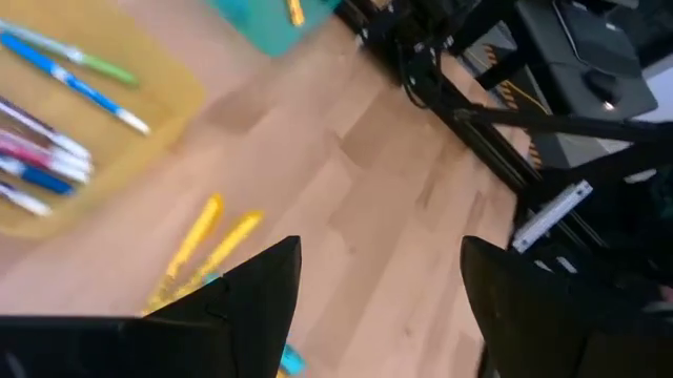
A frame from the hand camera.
> Give the horizontal offset in the image from the fingertips to the blue marker located at (43, 63). Answer in centimetres. Answer in a sentence.
It's 27.5 cm to the left.
> How far forward of the tool tip is the yellow tray located at (82, 22), along the tool axis? Answer in centimetres. Tell me briefly.
Estimated 27.8 cm.
> What distance lies between the teal tray located at (258, 17) and the tips of the gripper? Answer in centimetres. Tell me briefly.
Something like 43.3 cm.
> Give me the in-plane correction for aiming the gripper at the yellow tray located at (82, 22). Answer in centimetres. Tell me briefly.
About 26.9 cm to the left and 10.1 cm up.
> What's the forward offset of the blue marker located at (43, 63) from the fingertips along the tool axis? Answer in centimetres. Answer in a sentence.
The blue marker located at (43, 63) is 22.5 cm ahead.
